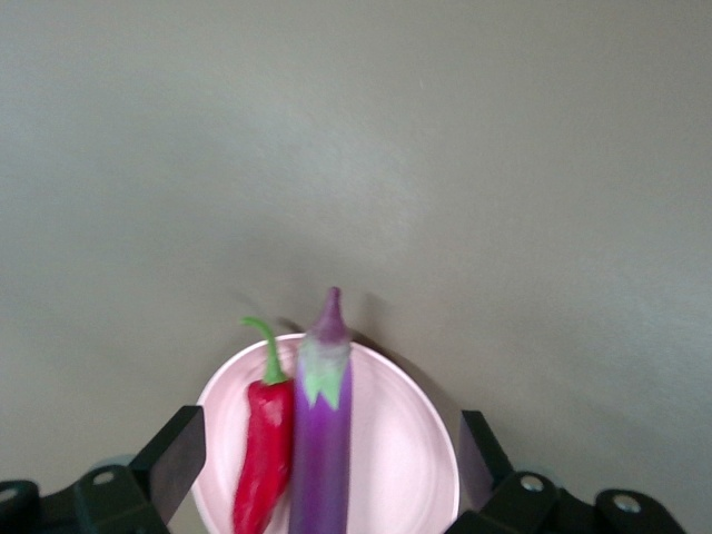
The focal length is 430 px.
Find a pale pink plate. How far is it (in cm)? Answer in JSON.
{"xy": [401, 445], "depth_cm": 30.6}
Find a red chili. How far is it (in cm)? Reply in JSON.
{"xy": [265, 452], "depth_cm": 29.3}
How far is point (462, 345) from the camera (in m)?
0.298
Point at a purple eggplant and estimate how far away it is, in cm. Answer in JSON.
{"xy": [323, 434], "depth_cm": 26.5}
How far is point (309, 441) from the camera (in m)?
0.267
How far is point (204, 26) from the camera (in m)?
0.331
